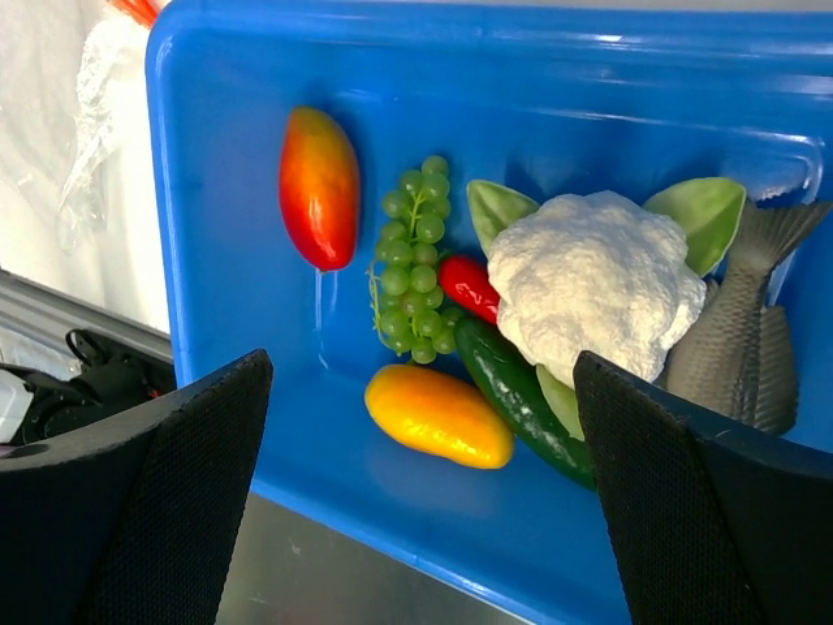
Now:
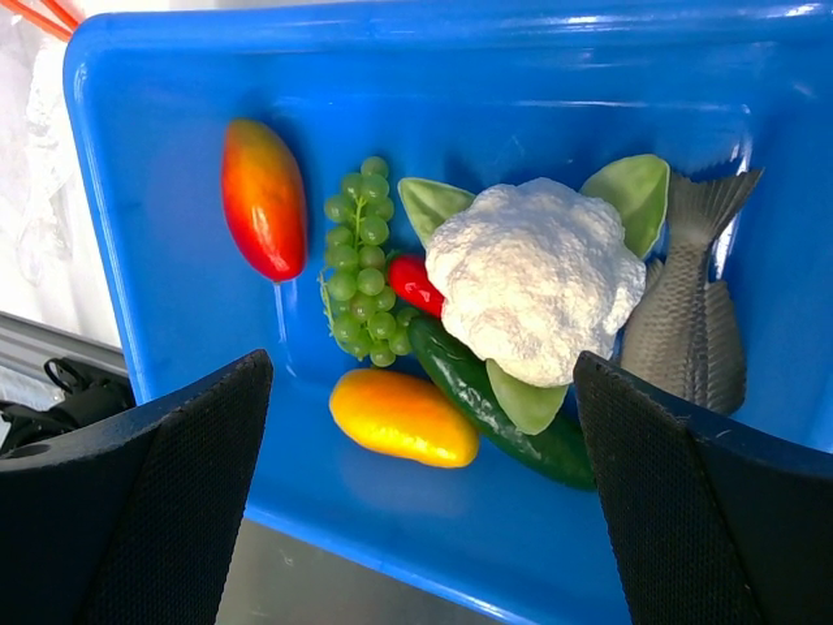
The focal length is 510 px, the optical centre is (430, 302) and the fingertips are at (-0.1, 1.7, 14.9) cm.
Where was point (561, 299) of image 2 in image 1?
[627, 312]
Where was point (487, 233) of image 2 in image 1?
[557, 241]
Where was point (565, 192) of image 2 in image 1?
[632, 206]
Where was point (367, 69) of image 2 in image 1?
[440, 69]
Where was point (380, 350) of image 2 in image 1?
[422, 347]
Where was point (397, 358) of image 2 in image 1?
[438, 357]
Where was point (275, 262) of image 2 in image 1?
[325, 252]
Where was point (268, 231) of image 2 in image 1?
[322, 220]
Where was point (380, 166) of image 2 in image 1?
[442, 165]
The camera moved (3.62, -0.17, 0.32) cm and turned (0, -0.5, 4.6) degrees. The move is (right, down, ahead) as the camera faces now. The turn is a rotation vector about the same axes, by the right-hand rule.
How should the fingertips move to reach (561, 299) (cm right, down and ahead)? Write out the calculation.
In image 1: (627, 312)
Lens distortion: small
Without the rotation = (627, 312) rotated by (0, 0.5, -4.6) degrees = (632, 296)
Parallax in x = 632 - 561 = 71 px
Pixels from centre = 632 - 430 = 202 px
Depth = (focal length · move right - pixels from centre · move ahead) / parallax = (510 · 3.62 - 202 · 0.32) / 71 = (1846.2 - 64.64) / 71 = 1781.56 / 71 = 25.1 cm
Right of the camera = (x - centre x) · depth / focal length = (561 - 430) · 25.1 / 510 = 6.4 cm
Down from the camera = (y - centre y) · depth / focal length = (299 - 302) · 25.1 / 510 = -0.1 cm
Offset = (right, down, depth) - fingertips = (6.4, -0.1, 25.1) - (-0.1, 1.7, 14.9) = (6.5, -1.8, 10.2) cm
Between the fingers? no
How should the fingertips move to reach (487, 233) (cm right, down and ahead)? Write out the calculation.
In image 1: (557, 241)
Lens distortion: small
Without the rotation = (557, 241) rotated by (0, 0.5, -4.6) degrees = (556, 231)
Parallax in x = 556 - 487 = 69 px
Pixels from centre = 556 - 430 = 126 px
Depth = (focal length · move right - pixels from centre · move ahead) / parallax = (510 · 3.62 - 126 · 0.32) / 69 = (1846.2 - 40.32) / 69 = 1805.88 / 69 = 26.2 cm
Right of the camera = (x - centre x) · depth / focal length = (487 - 430) · 26.2 / 510 = 2.9 cm
Down from the camera = (y - centre y) · depth / focal length = (233 - 302) · 26.2 / 510 = -3.5 cm
Offset = (right, down, depth) - fingertips = (2.9, -3.5, 26.2) - (-0.1, 1.7, 14.9) = (3.0, -5.2, 11.3) cm
Between the fingers? no
